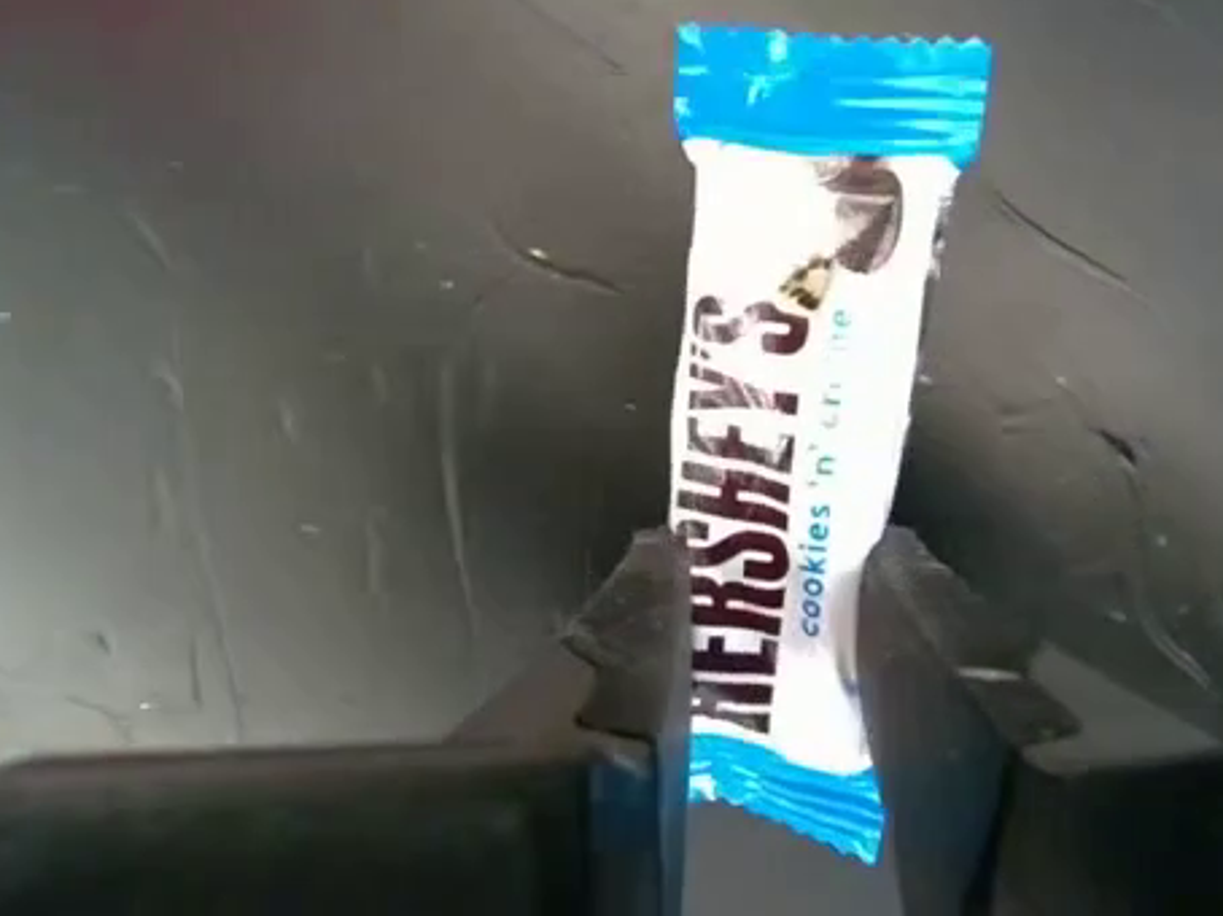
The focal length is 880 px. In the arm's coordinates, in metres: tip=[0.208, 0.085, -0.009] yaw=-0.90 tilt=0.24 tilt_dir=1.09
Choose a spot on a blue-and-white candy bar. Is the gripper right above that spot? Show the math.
Blue-and-white candy bar: pixel (806, 351)
Going straight down, the gripper lands at: (784, 573)
Gap right in the image ≈ 0.002 m
Gap up in the image ≈ 0.028 m
Image right, in the arm's axes = (cos(yaw), sin(yaw)) = (cos(-0.90), sin(-0.90)) = (0.622, -0.783)
Image up, in the arm's axes = (-sin(yaw), cos(yaw)) = (0.783, 0.622)
Move = gap right × image right + gap up × image up = 0.002 × (0.622, -0.783) + 0.028 × (0.783, 0.622) = (0.023, 0.016) m
Goal = tip + move = (0.208, 0.085) + (0.023, 0.016) = (0.231, 0.101) m
Distance to move = √(0.023² + 0.016²) = 0.028 m
Lined up (within 0.02 m)? 0.028 ≥ 0.02, so no
